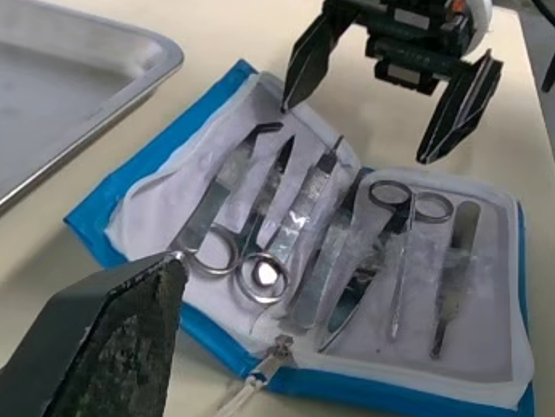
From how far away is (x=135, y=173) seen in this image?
244mm

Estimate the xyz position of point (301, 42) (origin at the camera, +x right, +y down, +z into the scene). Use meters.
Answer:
(0.013, -0.088, 0.337)

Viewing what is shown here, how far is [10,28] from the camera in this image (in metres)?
0.445

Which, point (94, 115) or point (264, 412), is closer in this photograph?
point (264, 412)

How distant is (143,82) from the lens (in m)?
0.374

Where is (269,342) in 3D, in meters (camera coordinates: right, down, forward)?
(-0.002, 0.049, 0.234)

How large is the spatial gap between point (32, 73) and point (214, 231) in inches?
8.49

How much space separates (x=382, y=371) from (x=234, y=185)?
0.105 metres

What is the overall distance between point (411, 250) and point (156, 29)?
0.973 ft

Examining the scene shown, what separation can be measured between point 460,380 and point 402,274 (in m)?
0.065

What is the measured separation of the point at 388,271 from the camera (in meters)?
0.278

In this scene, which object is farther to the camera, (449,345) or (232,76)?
(232,76)

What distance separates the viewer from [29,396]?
0.063 meters

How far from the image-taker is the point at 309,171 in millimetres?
318

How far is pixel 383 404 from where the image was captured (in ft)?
0.696

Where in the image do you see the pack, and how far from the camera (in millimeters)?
(308, 240), 283 millimeters

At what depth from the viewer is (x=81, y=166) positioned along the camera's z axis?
321 mm

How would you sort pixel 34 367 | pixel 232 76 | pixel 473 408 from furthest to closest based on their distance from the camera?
pixel 232 76, pixel 473 408, pixel 34 367
